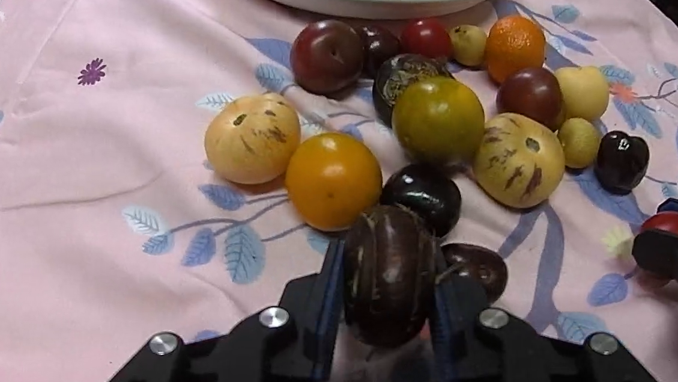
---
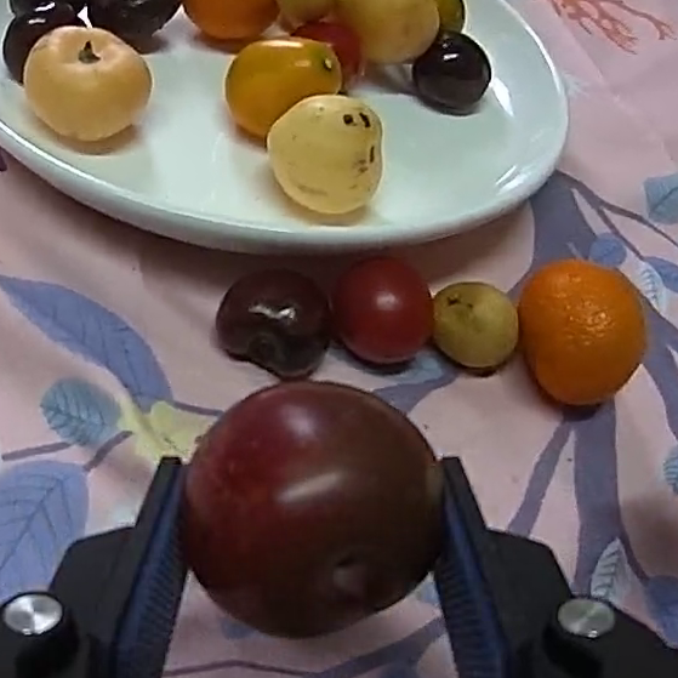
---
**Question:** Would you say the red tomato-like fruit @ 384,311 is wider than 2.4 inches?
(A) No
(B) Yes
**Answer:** A

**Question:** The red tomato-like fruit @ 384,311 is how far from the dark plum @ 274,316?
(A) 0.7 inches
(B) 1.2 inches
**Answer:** B

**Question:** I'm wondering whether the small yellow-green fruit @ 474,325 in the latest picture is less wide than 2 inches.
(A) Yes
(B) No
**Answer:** A

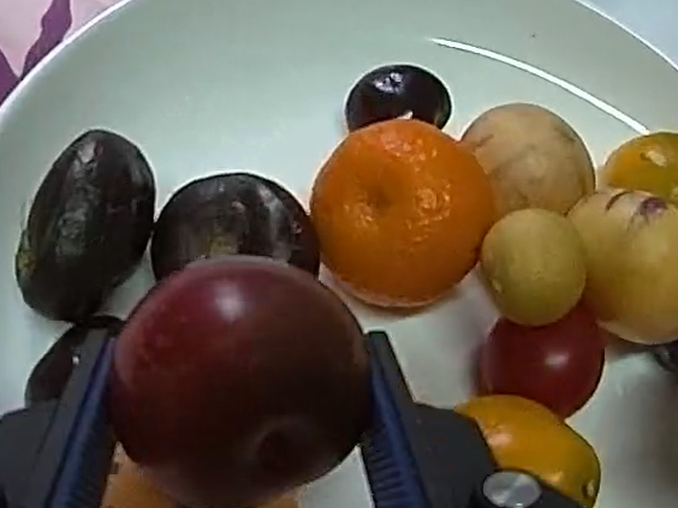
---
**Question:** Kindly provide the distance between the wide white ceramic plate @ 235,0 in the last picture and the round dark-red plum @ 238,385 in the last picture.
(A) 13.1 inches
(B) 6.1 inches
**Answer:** B

